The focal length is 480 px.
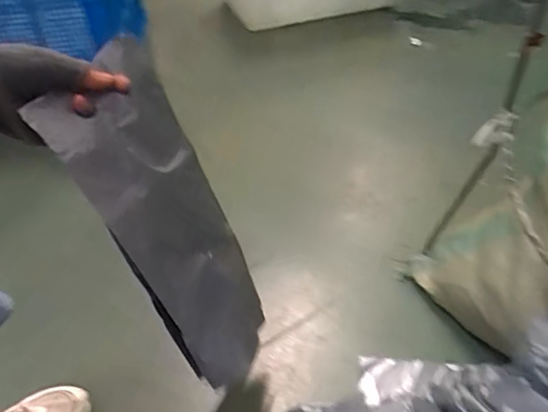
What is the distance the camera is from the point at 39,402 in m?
0.696

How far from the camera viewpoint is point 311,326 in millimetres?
851

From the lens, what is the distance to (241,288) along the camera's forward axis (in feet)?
2.063

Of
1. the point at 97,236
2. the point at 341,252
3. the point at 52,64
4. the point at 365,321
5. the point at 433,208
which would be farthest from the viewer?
the point at 433,208

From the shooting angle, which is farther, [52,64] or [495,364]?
[495,364]

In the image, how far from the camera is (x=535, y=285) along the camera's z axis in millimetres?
639

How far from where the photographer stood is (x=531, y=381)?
0.581m

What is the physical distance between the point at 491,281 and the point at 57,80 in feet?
2.065

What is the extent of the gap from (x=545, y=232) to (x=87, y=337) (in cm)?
66.5

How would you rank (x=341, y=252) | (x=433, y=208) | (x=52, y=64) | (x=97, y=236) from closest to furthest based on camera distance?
(x=52, y=64), (x=97, y=236), (x=341, y=252), (x=433, y=208)

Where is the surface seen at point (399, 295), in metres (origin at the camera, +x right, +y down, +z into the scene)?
(0.235, 0.167, 0.906)

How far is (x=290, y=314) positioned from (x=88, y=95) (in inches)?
22.03

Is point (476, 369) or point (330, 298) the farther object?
point (330, 298)

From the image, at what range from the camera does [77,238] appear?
0.686 metres

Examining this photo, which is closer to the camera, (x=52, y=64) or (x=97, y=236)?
(x=52, y=64)

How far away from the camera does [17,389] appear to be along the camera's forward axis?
2.336 ft

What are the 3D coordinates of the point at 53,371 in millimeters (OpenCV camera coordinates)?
(-329, 247, 723)

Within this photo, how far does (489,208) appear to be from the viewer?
2.806 feet

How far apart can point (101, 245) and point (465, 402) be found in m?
0.526

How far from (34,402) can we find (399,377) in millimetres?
546

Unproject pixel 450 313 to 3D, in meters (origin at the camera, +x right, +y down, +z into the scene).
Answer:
(0.306, 0.185, 0.837)

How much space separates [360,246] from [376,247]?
0.040 meters

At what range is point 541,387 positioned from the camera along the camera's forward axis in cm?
57.4
